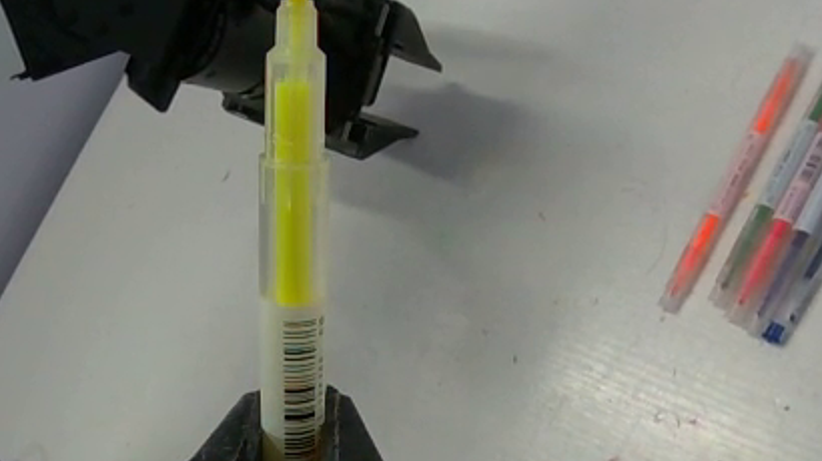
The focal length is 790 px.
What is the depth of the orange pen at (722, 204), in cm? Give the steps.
Physical span: about 15.5 cm
Edge pixels: (668, 309), (805, 46)
Span in pixels = sqrt((805 - 668)^2 + (309 - 46)^2) = 297 px
Distance from the camera = focal length * physical span / span in pixels = 790 * 15.5 / 297 = 41.2 cm
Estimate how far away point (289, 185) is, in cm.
11.0
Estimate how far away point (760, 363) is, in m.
0.368
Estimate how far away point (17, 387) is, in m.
0.712
